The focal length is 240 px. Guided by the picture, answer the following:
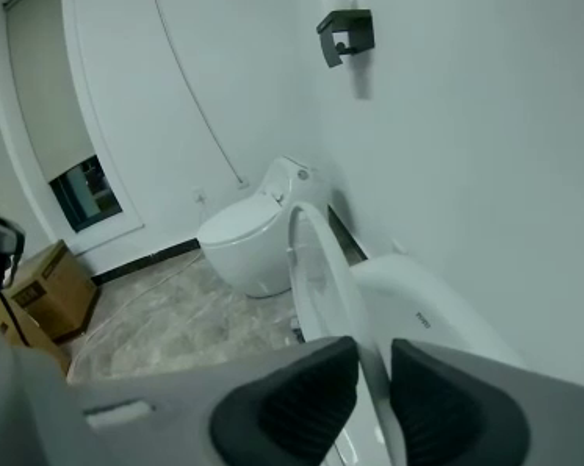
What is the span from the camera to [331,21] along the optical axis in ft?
1.612

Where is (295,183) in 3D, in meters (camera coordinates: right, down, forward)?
(0.009, -0.226, 1.103)

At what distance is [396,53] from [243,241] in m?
0.934

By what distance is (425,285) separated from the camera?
0.926ft

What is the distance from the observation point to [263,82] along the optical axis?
1541mm

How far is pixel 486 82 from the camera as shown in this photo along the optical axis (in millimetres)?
241

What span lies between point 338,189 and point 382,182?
0.641 m

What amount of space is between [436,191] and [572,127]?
0.342 meters

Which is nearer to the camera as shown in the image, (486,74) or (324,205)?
(486,74)

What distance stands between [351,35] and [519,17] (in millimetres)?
517

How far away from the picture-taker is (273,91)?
1579 mm

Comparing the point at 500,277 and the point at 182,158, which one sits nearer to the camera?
the point at 500,277

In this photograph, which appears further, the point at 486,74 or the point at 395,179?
the point at 395,179

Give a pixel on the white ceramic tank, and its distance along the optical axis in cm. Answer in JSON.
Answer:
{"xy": [421, 302], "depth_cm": 26.1}

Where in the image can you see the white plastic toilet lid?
(315, 268)

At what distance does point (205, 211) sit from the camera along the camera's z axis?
1.987m

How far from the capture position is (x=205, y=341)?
4.032 feet

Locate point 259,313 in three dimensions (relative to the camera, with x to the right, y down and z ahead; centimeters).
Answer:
(-18.5, 42.3, 128.3)

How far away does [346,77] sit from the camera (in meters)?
0.768
